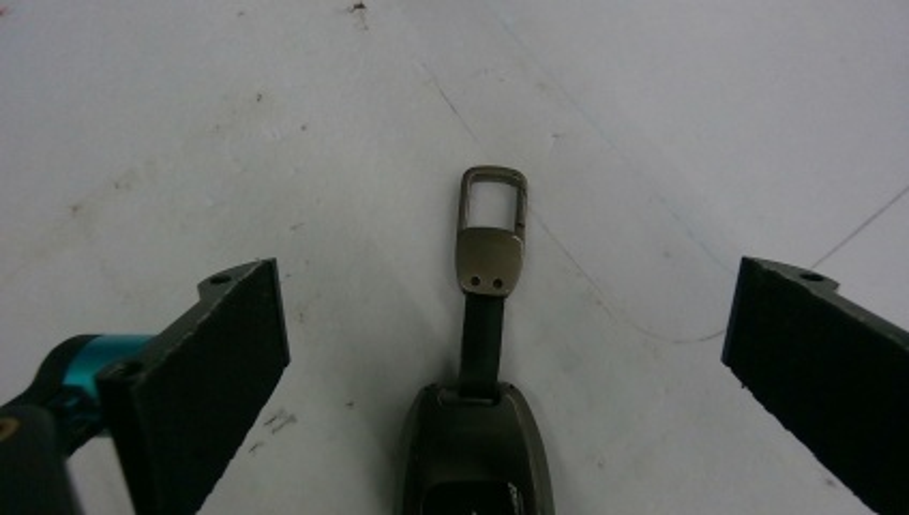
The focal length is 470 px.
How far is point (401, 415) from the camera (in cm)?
13.4
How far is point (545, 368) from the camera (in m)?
0.137
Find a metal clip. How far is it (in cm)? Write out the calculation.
Position in the image: (489, 245)
Edges: (460, 229), (524, 233)
Size in pixels = √((524 - 460)² + (233 - 229)²) = 64 px
Actual size ≈ 2.0 cm
Depth = focal length × actual size / size in pixels = 470 × 2.0 / 64 = 14.7 cm
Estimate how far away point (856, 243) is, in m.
0.144
